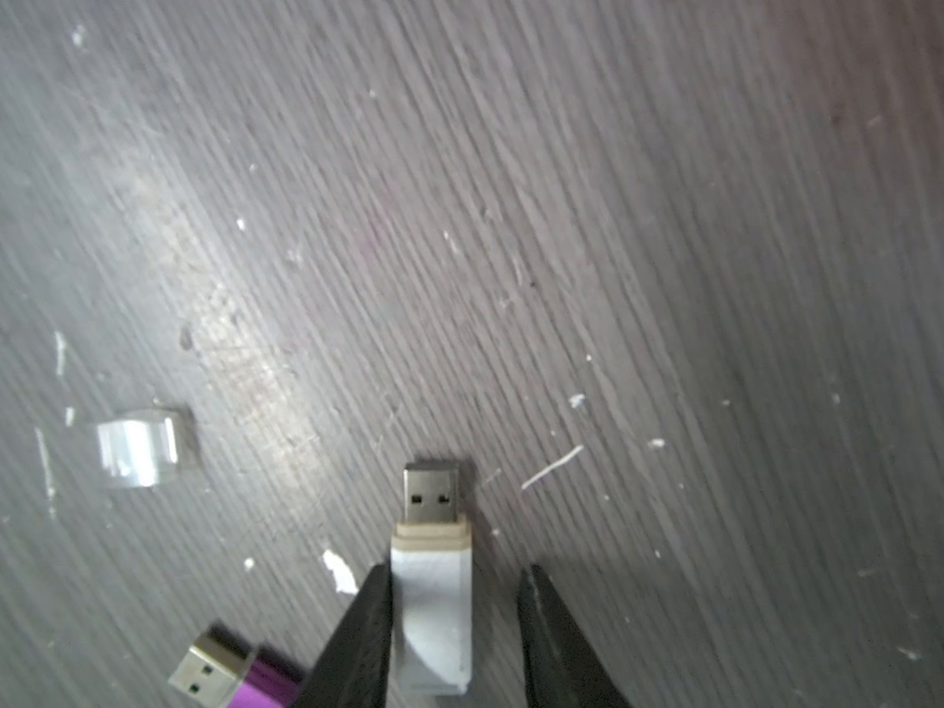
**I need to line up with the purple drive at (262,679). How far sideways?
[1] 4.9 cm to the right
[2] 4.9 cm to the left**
2

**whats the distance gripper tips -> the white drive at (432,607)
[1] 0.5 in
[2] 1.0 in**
1

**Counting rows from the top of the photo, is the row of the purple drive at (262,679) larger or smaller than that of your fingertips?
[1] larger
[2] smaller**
1

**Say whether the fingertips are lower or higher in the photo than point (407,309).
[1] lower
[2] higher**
1

